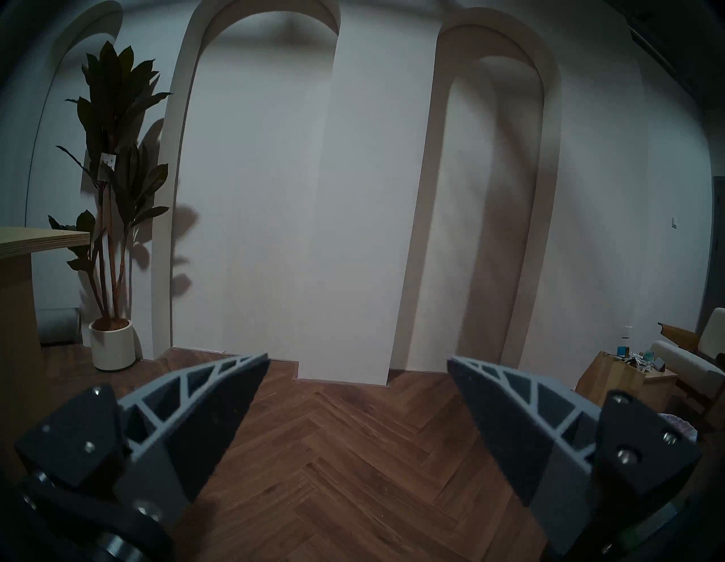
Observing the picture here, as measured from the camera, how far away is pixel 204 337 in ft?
5.161

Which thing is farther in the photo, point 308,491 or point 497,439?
point 308,491

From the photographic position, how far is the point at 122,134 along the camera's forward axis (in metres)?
1.097

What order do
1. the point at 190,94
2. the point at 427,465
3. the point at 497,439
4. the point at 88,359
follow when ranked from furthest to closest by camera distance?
the point at 190,94 → the point at 88,359 → the point at 427,465 → the point at 497,439

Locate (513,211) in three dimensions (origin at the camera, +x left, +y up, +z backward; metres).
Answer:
(-0.945, 0.425, -1.603)

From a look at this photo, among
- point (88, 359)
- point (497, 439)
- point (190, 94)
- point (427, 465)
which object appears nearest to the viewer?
point (497, 439)

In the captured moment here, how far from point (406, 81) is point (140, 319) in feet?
5.989

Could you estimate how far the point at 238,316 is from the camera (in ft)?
5.143

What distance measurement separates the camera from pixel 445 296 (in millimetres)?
1653

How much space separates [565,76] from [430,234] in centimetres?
126.3

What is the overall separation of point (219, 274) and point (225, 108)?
0.915 meters

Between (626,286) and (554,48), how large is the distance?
1584 millimetres

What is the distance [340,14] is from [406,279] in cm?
144.4

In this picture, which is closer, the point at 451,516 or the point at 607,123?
the point at 451,516

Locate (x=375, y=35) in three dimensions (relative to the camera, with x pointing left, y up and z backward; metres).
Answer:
(-0.082, 1.216, -1.195)

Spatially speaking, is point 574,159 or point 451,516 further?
point 574,159

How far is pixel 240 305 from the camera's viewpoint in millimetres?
1558

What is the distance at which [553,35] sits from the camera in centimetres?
125.1

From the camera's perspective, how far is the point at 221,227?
1.477 m

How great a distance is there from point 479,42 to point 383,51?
0.722 meters

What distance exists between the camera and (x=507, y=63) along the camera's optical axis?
1.453 meters

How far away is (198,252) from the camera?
148.9 cm

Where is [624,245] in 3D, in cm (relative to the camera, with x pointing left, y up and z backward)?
(-171.8, 23.3, -150.8)
